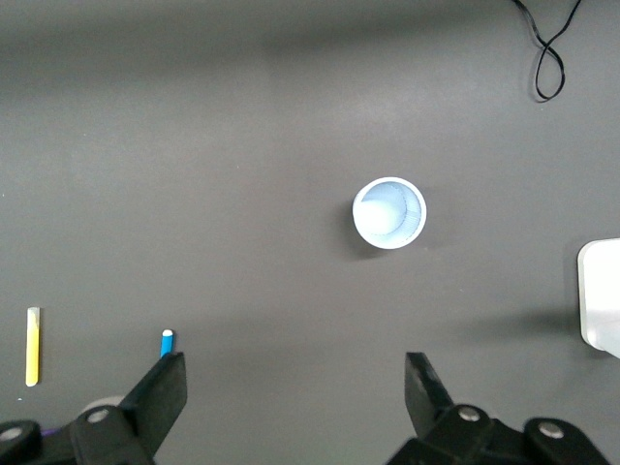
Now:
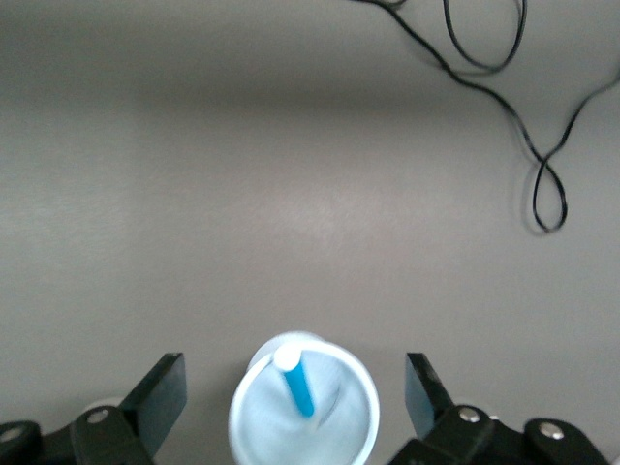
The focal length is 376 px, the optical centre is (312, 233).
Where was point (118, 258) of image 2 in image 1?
[274, 149]
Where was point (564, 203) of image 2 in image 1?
[563, 75]
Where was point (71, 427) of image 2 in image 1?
on the gripper
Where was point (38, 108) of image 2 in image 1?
[213, 67]
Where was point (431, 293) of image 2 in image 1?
[461, 150]
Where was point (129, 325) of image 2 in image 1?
[286, 185]
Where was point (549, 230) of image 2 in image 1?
[549, 97]
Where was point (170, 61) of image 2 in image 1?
[281, 19]
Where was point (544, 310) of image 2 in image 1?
[541, 153]
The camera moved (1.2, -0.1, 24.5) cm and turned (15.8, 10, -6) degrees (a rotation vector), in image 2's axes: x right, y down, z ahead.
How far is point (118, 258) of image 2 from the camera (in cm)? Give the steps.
Same point in image 1: (274, 149)
Lens distortion: small
With the camera's turn undone = (274, 149) rotated by (-15.8, -10, 6) degrees = (211, 246)
Parallax in x = 211 - 118 = 93 px
Pixels from centre = 211 - 312 = -101 px
Depth = (focal length · move right - pixels from centre · move ahead) / parallax = (376 · 1.2 - (-101) · 24.5) / 93 = (451.2 - (-2474.5)) / 93 = 2925.7 / 93 = 31.5 cm
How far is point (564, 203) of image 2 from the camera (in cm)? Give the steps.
Same point in image 1: (563, 75)
Lens distortion: small
With the camera's turn undone = (563, 75) rotated by (-15.8, -10, 6) degrees = (473, 215)
Parallax in x = 473 - 564 = -91 px
Pixels from centre = 473 - 312 = 161 px
Depth = (focal length · move right - pixels from centre · move ahead) / parallax = (376 · 1.2 - 161 · 24.5) / (-91) = (451.2 - 3944.5) / (-91) = -3493.3 / (-91) = 38.4 cm
